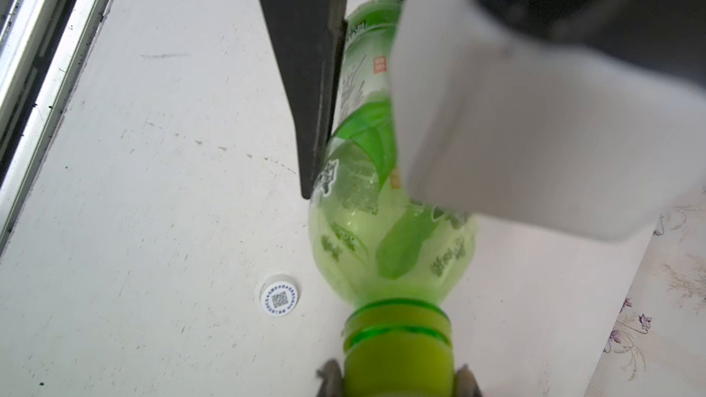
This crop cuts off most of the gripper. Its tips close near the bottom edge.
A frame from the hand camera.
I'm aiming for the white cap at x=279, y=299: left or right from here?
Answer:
left
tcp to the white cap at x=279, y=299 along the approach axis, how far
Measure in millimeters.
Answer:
170 millimeters
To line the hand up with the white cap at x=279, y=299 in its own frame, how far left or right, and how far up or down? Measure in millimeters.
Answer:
left: 104 millimeters; down: 129 millimeters
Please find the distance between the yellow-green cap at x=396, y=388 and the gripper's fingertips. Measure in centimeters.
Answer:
1.5 centimeters
